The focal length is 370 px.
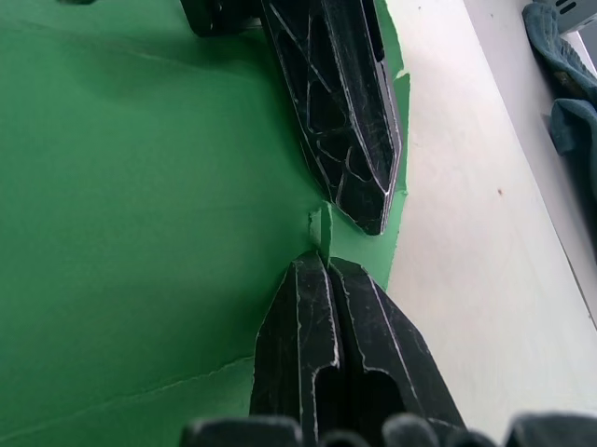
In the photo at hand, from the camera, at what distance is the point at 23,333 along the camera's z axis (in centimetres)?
6.6

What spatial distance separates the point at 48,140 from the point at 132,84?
0.083ft

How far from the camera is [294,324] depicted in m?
0.064

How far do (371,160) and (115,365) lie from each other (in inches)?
3.11

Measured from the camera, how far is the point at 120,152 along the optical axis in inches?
3.37

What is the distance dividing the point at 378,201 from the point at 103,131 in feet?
0.242

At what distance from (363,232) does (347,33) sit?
2.27 inches

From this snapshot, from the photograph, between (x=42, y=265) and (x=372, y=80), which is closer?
(x=42, y=265)

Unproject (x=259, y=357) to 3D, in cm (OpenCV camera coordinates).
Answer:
(-0.7, 2.4, 6.5)

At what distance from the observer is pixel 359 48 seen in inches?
3.76

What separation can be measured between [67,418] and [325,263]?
0.062 metres

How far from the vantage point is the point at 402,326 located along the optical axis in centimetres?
6.7

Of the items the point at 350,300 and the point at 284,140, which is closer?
the point at 350,300

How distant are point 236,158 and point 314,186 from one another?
2.6 cm

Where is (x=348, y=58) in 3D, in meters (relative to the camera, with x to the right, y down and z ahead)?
(0.013, -0.043, 0.095)

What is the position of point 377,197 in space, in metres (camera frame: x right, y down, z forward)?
(0.023, -0.007, 0.105)

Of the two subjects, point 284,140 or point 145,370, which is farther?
point 284,140

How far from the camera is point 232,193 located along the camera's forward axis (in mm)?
99

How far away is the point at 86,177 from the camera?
0.080 m

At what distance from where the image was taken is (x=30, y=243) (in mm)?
70

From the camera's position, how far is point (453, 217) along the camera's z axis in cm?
16.4
